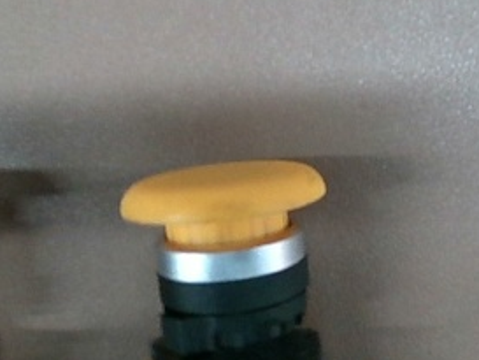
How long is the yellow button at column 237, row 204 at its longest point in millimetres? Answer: about 38 mm
